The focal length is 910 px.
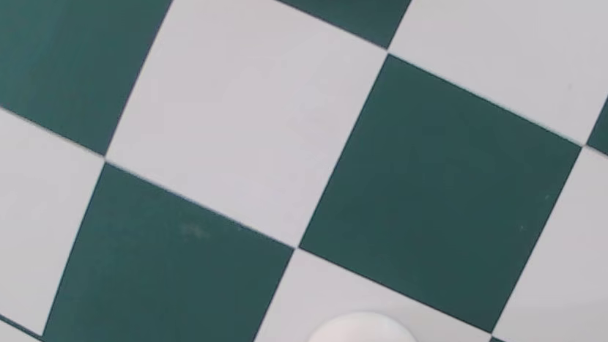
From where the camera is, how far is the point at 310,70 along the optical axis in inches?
5.43

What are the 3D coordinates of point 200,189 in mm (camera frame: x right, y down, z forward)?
(-16, 3, 142)

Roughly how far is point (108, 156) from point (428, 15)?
0.055 metres

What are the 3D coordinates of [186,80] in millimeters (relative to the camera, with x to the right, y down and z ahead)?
(-18, -14, 139)

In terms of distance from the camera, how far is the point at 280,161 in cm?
14.0

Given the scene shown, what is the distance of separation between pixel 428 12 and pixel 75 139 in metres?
0.059

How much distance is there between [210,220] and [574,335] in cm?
6.2

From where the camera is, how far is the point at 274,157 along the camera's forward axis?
14.0 centimetres

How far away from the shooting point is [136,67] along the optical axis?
139mm

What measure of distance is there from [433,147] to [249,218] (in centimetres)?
3.1

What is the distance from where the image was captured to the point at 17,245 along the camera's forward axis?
14.5cm

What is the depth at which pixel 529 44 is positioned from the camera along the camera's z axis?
0.444 ft

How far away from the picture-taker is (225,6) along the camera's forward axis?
0.450 feet

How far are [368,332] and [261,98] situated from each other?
0.040 m

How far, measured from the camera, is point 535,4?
0.134 meters

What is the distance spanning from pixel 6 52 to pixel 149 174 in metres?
0.032

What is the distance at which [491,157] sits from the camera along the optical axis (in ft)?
0.454

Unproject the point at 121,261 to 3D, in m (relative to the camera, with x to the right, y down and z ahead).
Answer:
(-0.030, 0.015, 0.144)
